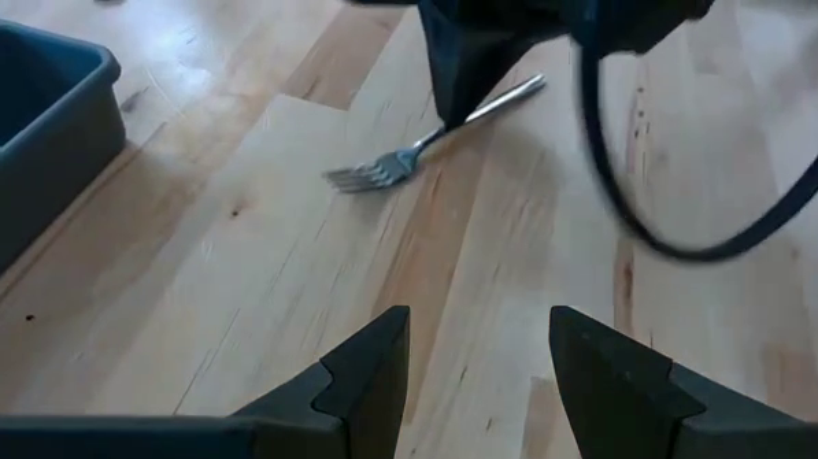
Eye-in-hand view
If the silver fork at (x=378, y=174) and the utensil handle at (x=535, y=82) traded places in a tray, with the utensil handle at (x=535, y=82) moving to where the silver fork at (x=378, y=174) is, which way in the image would the utensil handle at (x=535, y=82) move, right or left?

Left

If the image is covered over from the bottom upward, is the silver fork at (x=378, y=174) hidden before the utensil handle at (x=535, y=82)?

Yes

To centre the utensil handle at (x=535, y=82) in a zoomed-in view, which direction should the image itself be dragged, right or left?

Left

